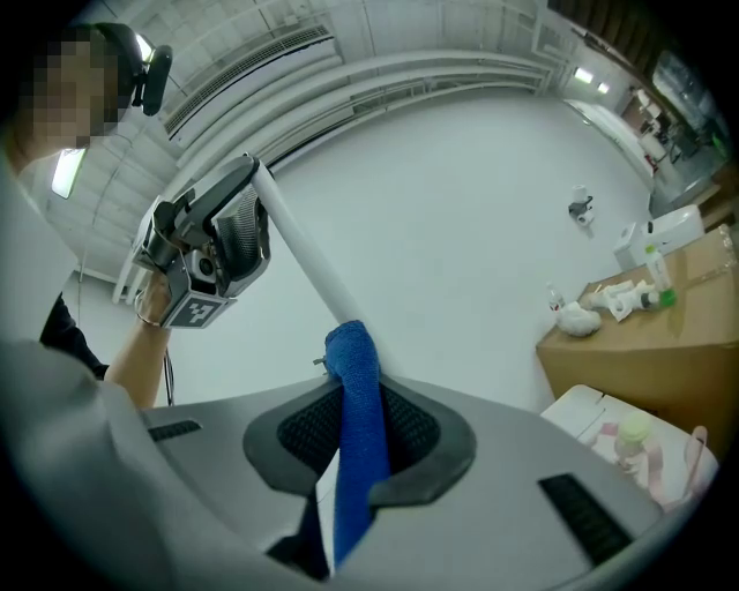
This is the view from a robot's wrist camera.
Work out how far the spot at pixel (363, 287) is from the camera's viewpoint.
Answer: Depth: 842 mm.
How far apart, point to point, are the spot at pixel (363, 155) and the spot at pixel (300, 184)?
Answer: Roughly 500 mm in a straight line.
depth check: the spot at pixel (267, 163) beyond the spot at pixel (387, 227)? Answer yes or no.
Answer: yes
the spot at pixel (462, 305) further than 300 mm from cam
Answer yes or no.
Answer: yes
What is the depth value of the spot at pixel (269, 149)?
Answer: 1041 mm from the camera.
What's the depth to the spot at pixel (363, 155)?
Answer: Its depth is about 1072 mm.
